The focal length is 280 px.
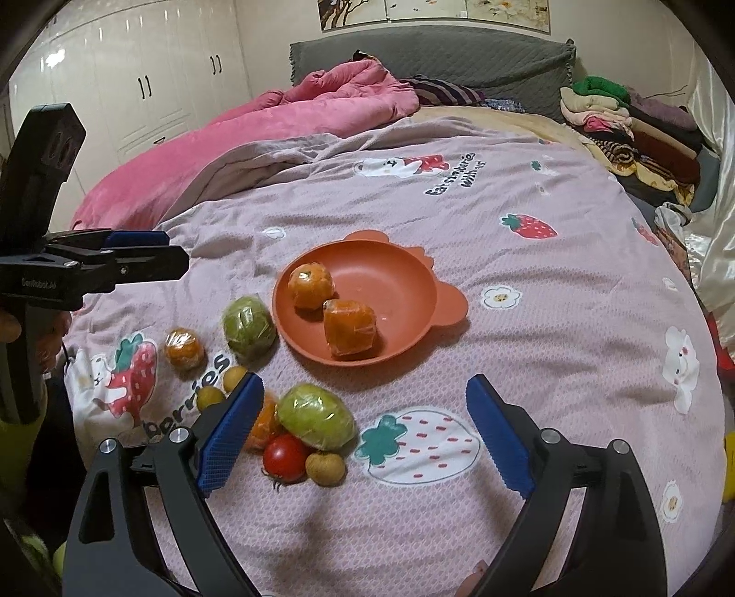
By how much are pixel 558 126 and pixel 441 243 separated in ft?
4.847

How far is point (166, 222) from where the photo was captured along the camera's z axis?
383mm

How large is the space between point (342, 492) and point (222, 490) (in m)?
0.083

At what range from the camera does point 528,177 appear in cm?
41.2

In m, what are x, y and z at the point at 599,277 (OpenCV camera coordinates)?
(0.240, -0.026, 0.213)

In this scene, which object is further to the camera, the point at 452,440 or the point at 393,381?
the point at 393,381

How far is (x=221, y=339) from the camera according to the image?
0.763 ft

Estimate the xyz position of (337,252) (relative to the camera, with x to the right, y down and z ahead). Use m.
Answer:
(-0.026, -0.051, 0.285)

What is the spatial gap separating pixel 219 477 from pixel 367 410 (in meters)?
0.120

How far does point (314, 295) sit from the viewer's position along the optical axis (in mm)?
235

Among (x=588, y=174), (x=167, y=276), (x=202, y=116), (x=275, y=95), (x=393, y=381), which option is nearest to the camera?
(x=167, y=276)

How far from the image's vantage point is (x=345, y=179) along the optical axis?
1.430 feet

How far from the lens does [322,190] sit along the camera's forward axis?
0.399 meters

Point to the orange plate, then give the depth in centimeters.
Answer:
[399, 256], 26.1 centimeters

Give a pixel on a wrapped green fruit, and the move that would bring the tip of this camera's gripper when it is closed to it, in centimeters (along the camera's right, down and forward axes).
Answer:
[249,327], offset (-8.9, -1.7, 7.6)

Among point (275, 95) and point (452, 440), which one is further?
point (275, 95)

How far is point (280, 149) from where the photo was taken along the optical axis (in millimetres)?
486

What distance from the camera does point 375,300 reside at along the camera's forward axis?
24.4 centimetres

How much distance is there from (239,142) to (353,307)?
1.640 ft
